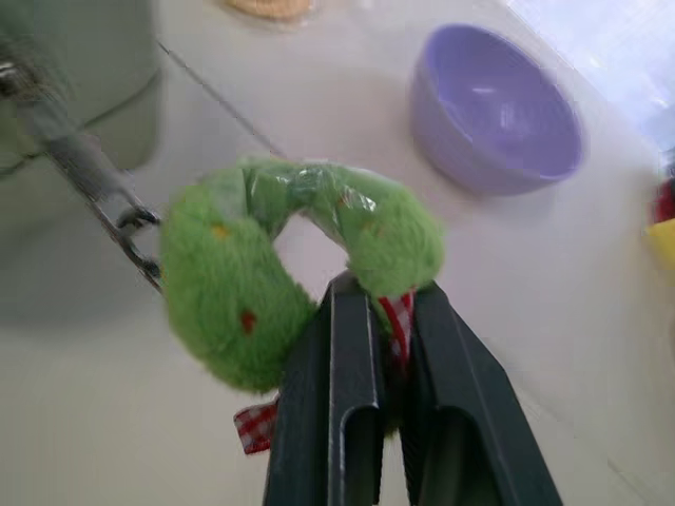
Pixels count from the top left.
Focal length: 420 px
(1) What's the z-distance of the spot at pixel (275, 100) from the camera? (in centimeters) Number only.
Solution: 28.9
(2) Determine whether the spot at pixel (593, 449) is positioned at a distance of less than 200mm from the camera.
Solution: nope
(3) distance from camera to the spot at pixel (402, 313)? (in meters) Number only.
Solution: 0.071
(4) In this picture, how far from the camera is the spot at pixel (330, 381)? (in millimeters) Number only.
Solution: 60
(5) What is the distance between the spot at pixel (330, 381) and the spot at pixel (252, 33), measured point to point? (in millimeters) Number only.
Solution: 316
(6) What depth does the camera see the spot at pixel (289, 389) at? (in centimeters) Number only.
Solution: 6.1
